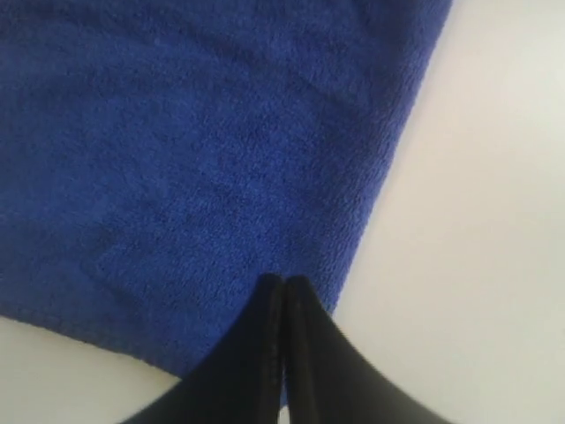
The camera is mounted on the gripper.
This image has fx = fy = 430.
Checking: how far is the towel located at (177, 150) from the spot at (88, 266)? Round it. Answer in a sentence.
Going straight from the towel located at (177, 150) to the spot at (88, 266) covers 5 centimeters.

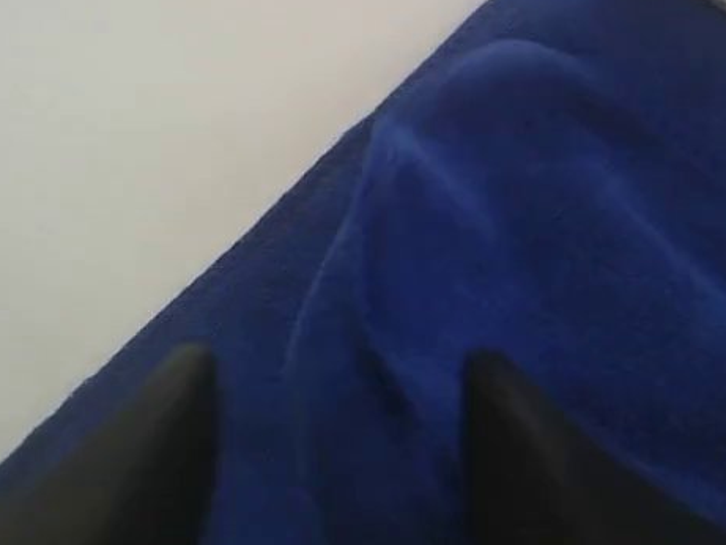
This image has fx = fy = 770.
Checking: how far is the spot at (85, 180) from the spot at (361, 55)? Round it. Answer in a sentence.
Going straight from the spot at (85, 180) to the spot at (361, 55) covers 9 centimeters.

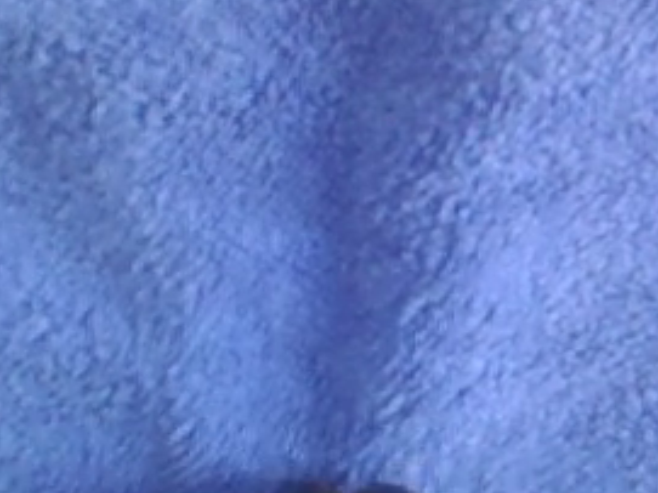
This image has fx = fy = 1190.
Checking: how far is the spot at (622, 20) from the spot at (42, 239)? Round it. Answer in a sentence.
Going straight from the spot at (622, 20) to the spot at (42, 239) covers 6 centimeters.

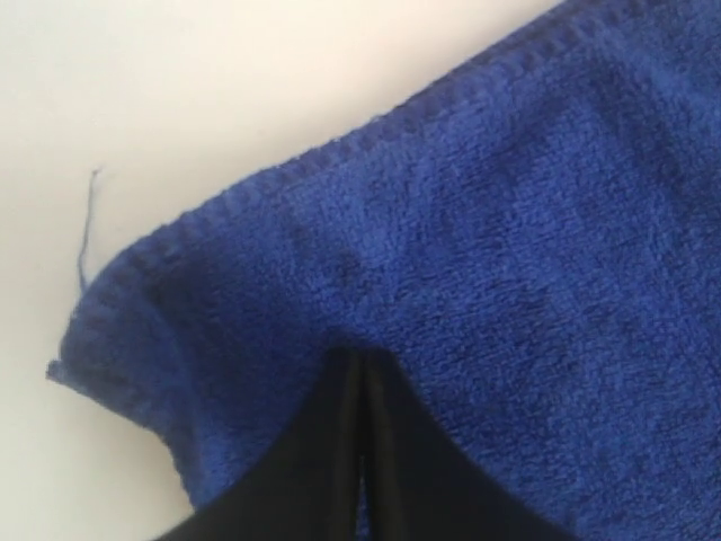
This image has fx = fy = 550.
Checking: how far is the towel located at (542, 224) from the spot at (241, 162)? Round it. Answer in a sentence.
Going straight from the towel located at (542, 224) to the spot at (241, 162) covers 7 centimeters.

